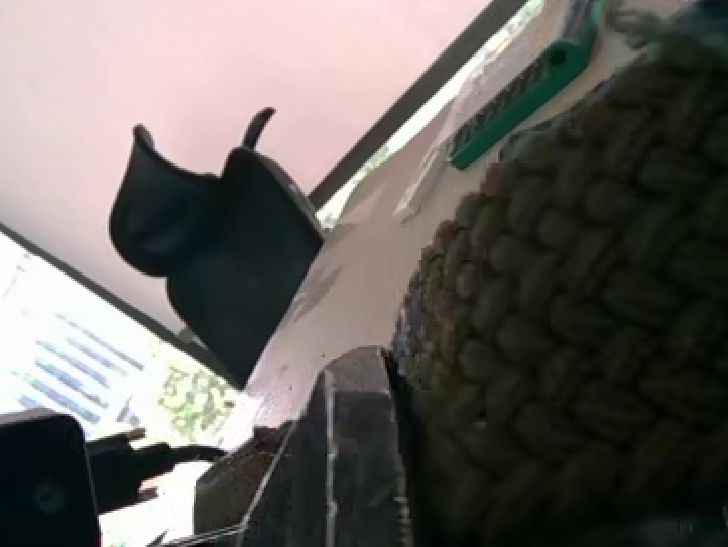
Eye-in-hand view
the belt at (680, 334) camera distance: 6 cm
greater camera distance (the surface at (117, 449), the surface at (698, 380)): the surface at (117, 449)
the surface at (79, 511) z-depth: 19 cm
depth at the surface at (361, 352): 9 cm
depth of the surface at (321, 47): 107 cm
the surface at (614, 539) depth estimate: 7 cm
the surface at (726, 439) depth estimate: 6 cm
